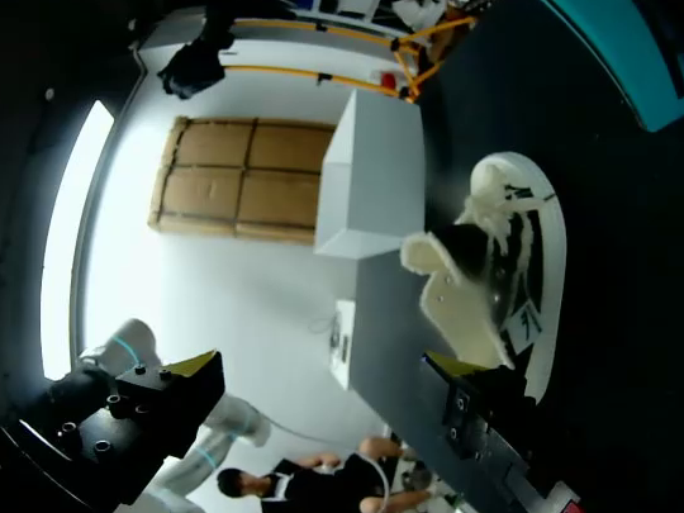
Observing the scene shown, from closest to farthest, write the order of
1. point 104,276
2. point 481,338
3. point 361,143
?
1. point 481,338
2. point 361,143
3. point 104,276

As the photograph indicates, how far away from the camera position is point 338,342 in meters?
1.44

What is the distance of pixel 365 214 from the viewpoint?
429 millimetres

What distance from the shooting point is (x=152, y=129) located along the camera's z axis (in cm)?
151.0

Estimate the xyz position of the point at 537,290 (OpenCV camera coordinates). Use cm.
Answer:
(15.7, 2.6, 17.1)

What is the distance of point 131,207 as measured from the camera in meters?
1.42

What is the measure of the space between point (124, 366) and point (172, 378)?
14.80 inches

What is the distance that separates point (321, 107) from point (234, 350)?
174.8cm

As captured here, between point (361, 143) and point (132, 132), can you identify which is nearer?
point (361, 143)

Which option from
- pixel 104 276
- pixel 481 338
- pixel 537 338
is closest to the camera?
pixel 537 338

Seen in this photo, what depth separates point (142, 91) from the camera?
1.52 meters

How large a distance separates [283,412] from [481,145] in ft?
5.63

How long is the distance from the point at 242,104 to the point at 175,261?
121.1cm

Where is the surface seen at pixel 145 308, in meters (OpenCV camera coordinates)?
(-1.249, 0.328, 1.354)

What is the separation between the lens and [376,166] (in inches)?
17.37

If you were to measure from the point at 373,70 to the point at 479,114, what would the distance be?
2023 millimetres

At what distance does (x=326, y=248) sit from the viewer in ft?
2.08

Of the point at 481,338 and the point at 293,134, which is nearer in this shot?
the point at 481,338

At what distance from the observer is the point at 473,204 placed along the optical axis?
197 mm

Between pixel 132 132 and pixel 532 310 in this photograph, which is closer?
pixel 532 310

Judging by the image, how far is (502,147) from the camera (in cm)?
26.5

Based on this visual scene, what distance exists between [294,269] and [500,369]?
154.1 cm

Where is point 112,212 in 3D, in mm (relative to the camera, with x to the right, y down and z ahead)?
(-1631, -334, 1378)
